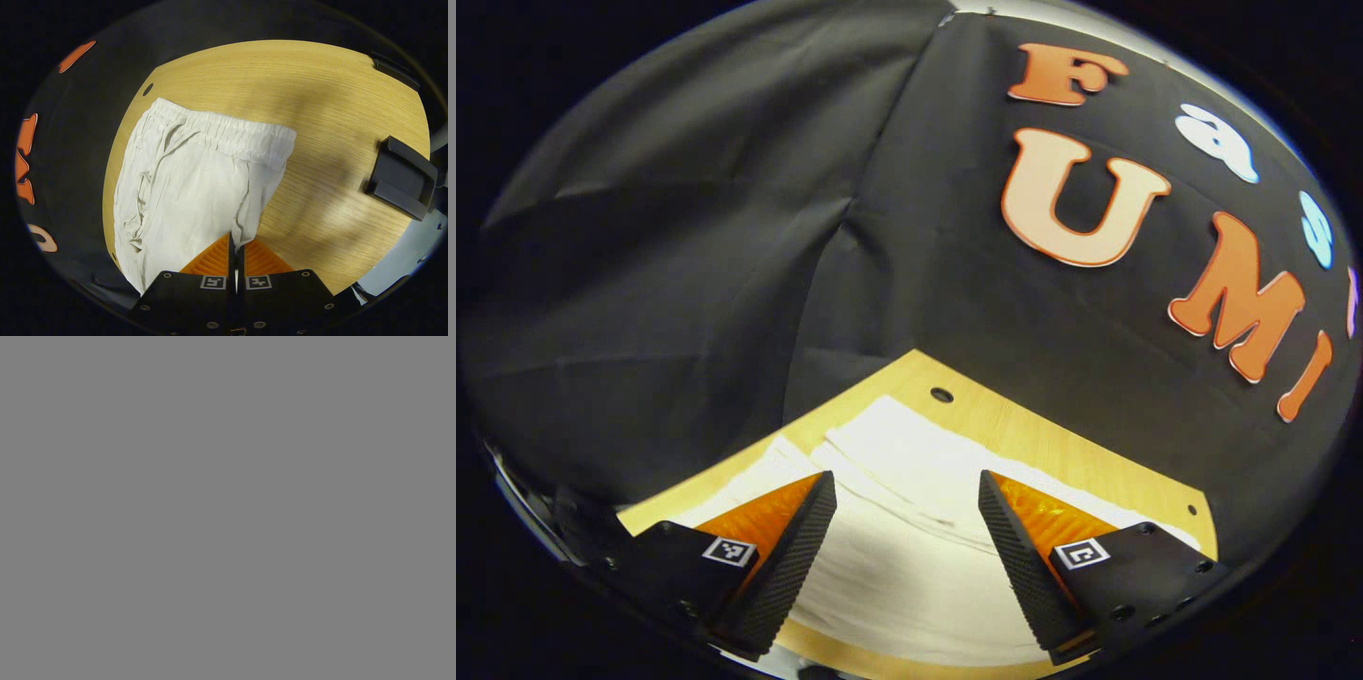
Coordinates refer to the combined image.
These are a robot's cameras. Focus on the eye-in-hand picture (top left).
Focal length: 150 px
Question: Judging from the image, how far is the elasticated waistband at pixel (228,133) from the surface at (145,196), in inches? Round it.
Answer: Approximately 7 inches

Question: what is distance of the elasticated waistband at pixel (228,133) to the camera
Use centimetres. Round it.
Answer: Approximately 16 centimetres

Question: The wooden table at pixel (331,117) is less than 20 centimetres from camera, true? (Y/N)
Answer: Y

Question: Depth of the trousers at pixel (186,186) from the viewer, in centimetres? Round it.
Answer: Approximately 18 centimetres

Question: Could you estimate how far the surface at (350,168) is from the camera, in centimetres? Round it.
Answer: Approximately 10 centimetres

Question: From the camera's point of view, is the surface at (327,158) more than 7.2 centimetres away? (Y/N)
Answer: Y

